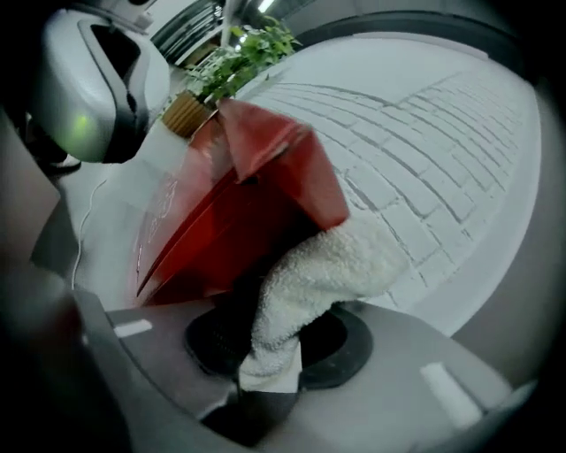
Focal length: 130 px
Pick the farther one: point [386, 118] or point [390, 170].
point [386, 118]
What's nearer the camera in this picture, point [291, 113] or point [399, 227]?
point [399, 227]
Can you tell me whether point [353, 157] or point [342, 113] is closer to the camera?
point [353, 157]
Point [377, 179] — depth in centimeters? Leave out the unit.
23.9
